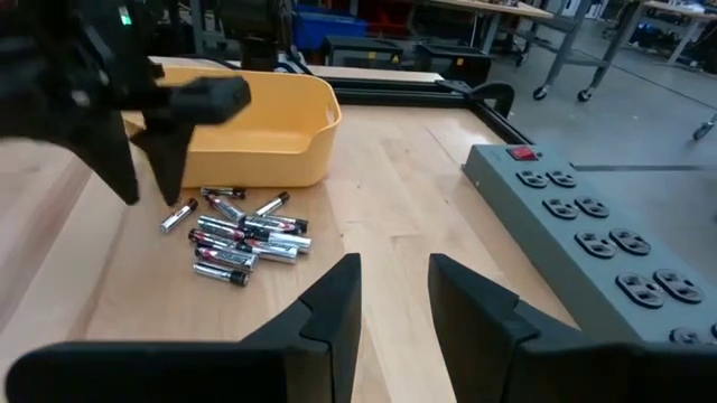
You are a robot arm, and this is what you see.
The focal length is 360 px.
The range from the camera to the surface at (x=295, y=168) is 37.0 cm.
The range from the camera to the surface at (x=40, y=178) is 34.2 cm.
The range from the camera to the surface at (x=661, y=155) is 271.0 cm.
